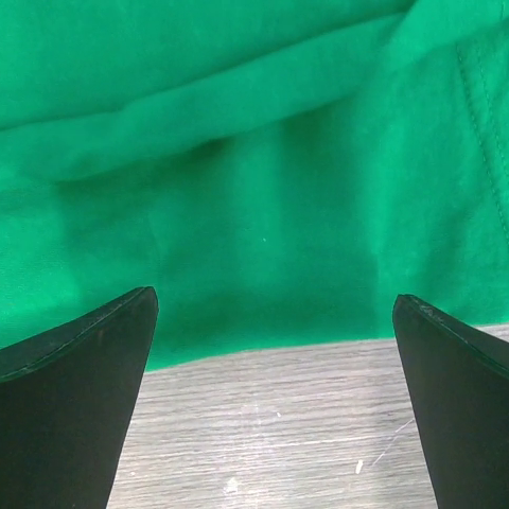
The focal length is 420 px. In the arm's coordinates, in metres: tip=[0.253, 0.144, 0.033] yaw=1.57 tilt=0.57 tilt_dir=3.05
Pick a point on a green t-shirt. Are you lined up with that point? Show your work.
Green t-shirt: at (286, 164)
Where the gripper would land: (270, 284)
Offset right in the picture ~ 0.006 m
Offset up in the picture ~ 0.047 m
Picture right, in the arm's axes = (cos(yaw), sin(yaw)) = (cos(1.57), sin(1.57)) = (0.001, 1.000)
Picture up, in the arm's axes = (-sin(yaw), cos(yaw)) = (-1.000, 0.001)
Move = offset right * picture right + offset up * picture up = 0.006 * (0.001, 1.000) + 0.047 * (-1.000, 0.001) = (-0.047, 0.006) m
New position = tip + move = (0.253, 0.144) + (-0.047, 0.006) = (0.206, 0.150) m
Distance to move = sqrt((-0.047)**2 + 0.006**2) = 0.047 m
Lined up (within 0.02 m)? 0.047 >= 0.02, so no
